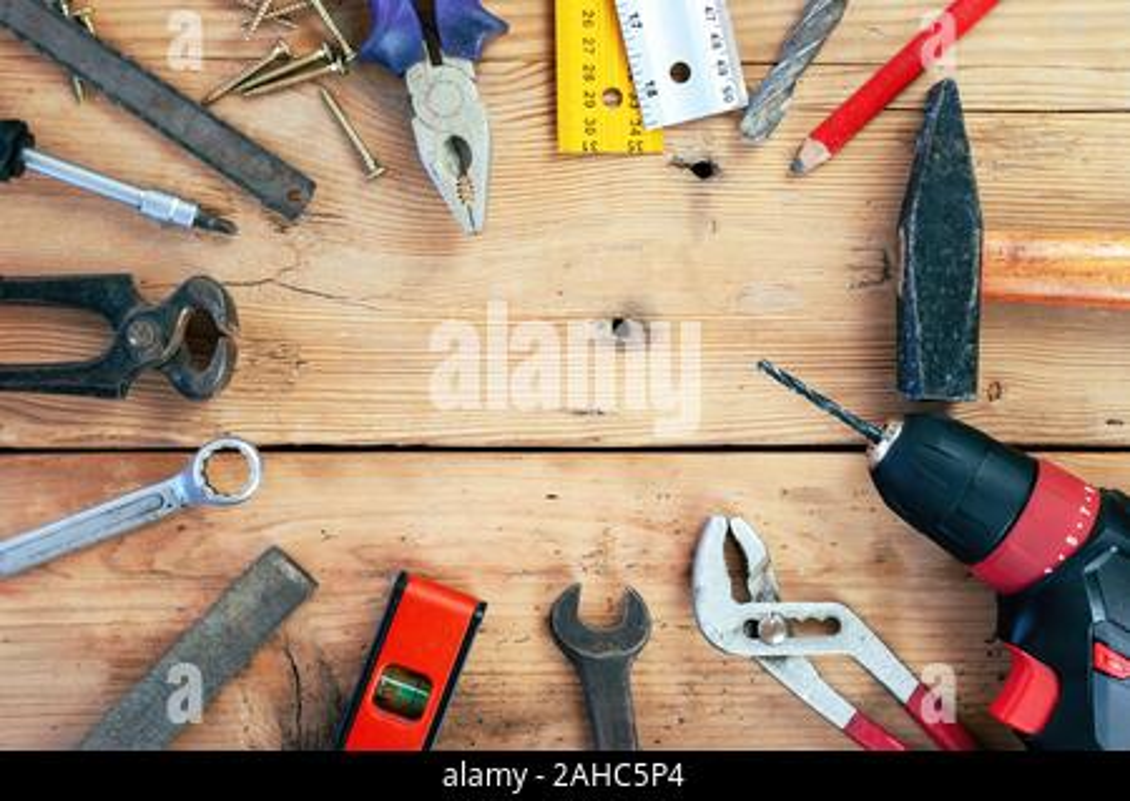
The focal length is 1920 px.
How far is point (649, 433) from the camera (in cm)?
67.6
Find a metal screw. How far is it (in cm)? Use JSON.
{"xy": [297, 79], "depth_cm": 66.3}
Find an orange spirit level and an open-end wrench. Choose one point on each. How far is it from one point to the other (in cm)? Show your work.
Orange spirit level: pixel (413, 669), depth ≈ 66.1 cm
Open-end wrench: pixel (603, 664), depth ≈ 66.5 cm
Difference across the image ≈ 6.6 cm
Depth difference = 66.5 - 66.1 = 0.4 cm
Total distance = sqrt(difference across the image^2 + depth difference^2) = sqrt(6.6^2 + 0.4^2) = 6.6 cm
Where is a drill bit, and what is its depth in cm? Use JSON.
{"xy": [822, 403], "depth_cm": 65.2}
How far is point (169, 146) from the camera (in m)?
0.665
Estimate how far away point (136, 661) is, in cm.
67.4
